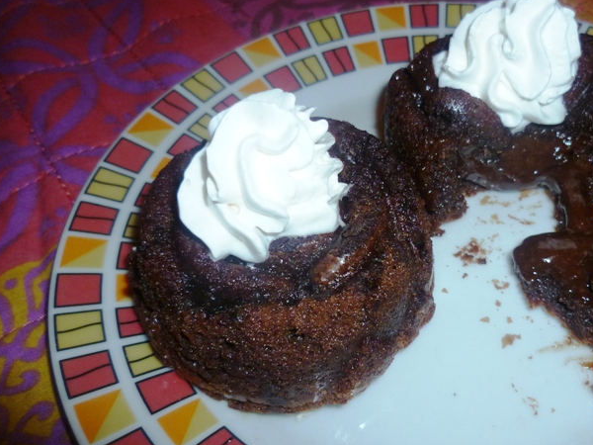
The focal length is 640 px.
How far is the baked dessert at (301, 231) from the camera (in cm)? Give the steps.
Endpoints: (281, 89), (281, 411)
Real size ≈ 8.8 cm
Apparent size = 411 − 89 = 322 px
Distance from the camera = focal length × real size / apparent size = 640 × 8.8 / 322 = 17.5 cm
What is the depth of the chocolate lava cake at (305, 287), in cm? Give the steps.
Endpoints: (129, 264), (433, 264)
Real size ≈ 8.3 cm
Apparent size = 433 − 129 = 304 px
Distance from the camera = focal length × real size / apparent size = 640 × 8.3 / 304 = 17.5 cm
